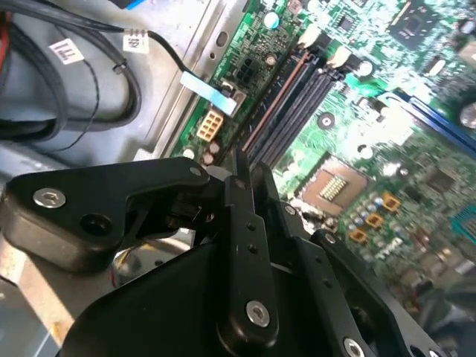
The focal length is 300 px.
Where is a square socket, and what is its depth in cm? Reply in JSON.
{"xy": [335, 187], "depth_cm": 22.3}
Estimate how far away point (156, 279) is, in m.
0.068
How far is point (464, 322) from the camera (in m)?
0.192
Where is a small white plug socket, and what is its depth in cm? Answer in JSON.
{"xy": [210, 126], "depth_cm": 18.7}
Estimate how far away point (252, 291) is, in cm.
6.7
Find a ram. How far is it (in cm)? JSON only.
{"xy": [267, 114], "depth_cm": 16.4}
